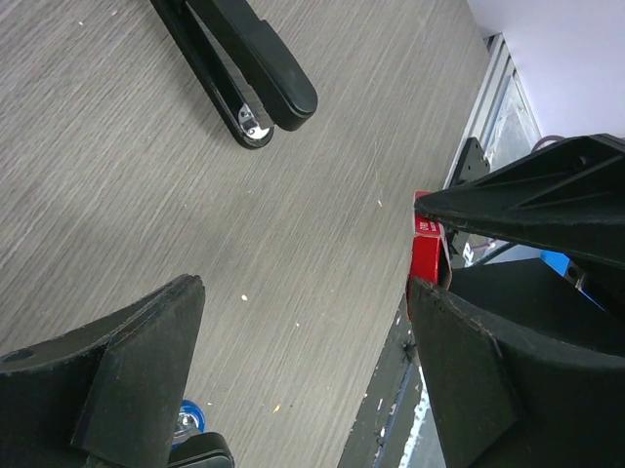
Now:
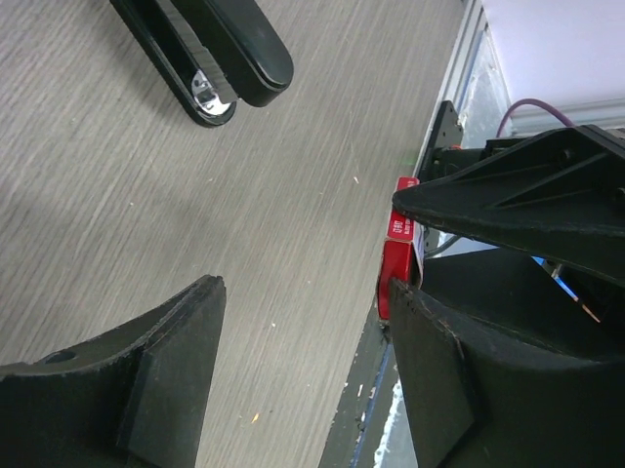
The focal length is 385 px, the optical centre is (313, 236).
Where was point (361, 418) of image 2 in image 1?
[381, 433]
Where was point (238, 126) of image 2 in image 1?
[275, 149]
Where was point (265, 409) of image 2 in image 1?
[286, 402]
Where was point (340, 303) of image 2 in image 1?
[361, 315]
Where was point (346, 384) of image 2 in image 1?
[365, 395]
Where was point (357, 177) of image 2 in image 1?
[381, 201]
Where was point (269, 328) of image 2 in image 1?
[293, 326]
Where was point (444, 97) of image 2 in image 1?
[470, 134]
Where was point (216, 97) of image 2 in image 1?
[257, 125]
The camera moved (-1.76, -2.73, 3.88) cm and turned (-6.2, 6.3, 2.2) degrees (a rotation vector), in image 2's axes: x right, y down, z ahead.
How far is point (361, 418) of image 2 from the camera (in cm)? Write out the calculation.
Same point in image 1: (381, 433)
Lens distortion: small
Corrected for the turn = (381, 433) rotated by (6.2, -6.3, -2.2) degrees = (342, 379)
Parallax in y = 379 − 418 = -39 px
Pixels from centre = 379 − 236 = 143 px
Depth = (focal length × move down − pixels from centre × move ahead) / parallax = (385 × (-2.73) − 143 × 3.88) / (-39) = (-1051.05 − 554.84) / (-39) = -1605.89 / (-39) = 41.2 cm
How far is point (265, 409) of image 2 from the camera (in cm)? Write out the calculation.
Same point in image 1: (286, 402)
Lens distortion: small
Corrected for the turn = (286, 402) rotated by (6.2, -6.3, -2.2) degrees = (250, 358)
Parallax in y = 358 − 409 = -51 px
Pixels from centre = 358 − 236 = 122 px
Depth = (focal length × move down − pixels from centre × move ahead) / parallax = (385 × (-2.73) − 122 × 3.88) / (-51) = (-1051.05 − 473.36) / (-51) = -1524.41 / (-51) = 29.9 cm
